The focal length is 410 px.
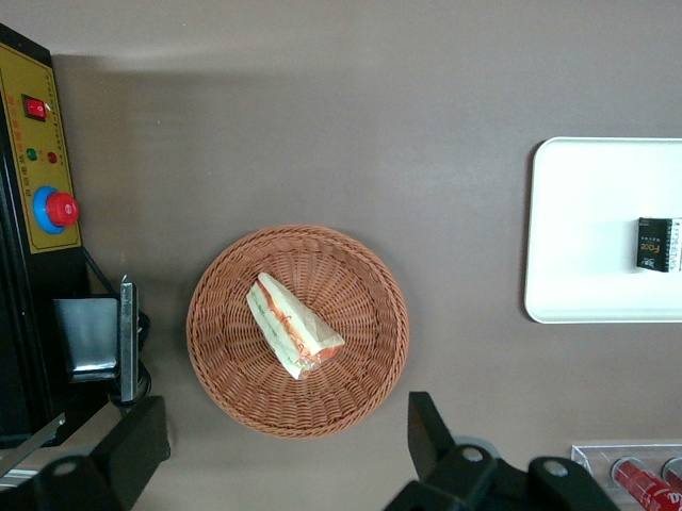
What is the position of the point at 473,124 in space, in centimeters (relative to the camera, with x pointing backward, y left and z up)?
(-57.3, -18.0, 19.1)

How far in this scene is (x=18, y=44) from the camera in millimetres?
460

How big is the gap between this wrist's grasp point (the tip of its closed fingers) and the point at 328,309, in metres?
0.413

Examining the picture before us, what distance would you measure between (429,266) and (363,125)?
220mm

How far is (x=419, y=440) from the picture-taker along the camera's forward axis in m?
0.131

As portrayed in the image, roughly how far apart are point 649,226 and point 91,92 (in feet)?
2.591

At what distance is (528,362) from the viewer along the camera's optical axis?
62.0cm

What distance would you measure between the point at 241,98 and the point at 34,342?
1.268 ft

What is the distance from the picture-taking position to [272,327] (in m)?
0.509

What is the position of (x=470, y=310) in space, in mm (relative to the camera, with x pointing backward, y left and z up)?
(-607, -186, -73)

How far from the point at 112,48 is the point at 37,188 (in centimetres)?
21.5

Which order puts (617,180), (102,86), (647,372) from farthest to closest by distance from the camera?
1. (647,372)
2. (617,180)
3. (102,86)

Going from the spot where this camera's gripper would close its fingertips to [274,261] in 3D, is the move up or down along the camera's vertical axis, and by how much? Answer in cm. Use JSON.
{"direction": "up", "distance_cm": 5.2}

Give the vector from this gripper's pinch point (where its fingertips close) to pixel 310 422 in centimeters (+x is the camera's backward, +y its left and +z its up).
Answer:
(-41.6, 3.5, -17.4)

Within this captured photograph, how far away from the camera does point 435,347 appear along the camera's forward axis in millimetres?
613

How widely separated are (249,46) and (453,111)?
28.9 centimetres

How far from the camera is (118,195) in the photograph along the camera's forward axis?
56.7cm

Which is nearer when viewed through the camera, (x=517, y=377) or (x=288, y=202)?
(x=288, y=202)

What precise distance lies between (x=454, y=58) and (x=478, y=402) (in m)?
0.501

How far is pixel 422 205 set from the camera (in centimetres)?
58.5

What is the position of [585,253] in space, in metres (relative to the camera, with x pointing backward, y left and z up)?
(-0.600, -0.353, 0.010)

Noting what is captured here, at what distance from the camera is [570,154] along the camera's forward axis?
58.2 centimetres

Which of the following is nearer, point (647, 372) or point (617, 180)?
point (617, 180)

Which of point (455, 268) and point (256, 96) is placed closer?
point (256, 96)

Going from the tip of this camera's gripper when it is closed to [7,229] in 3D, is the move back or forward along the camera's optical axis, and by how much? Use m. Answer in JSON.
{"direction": "forward", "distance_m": 0.261}

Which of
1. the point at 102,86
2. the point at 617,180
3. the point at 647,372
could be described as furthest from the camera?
the point at 647,372

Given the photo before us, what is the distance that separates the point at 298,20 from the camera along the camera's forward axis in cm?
54.9
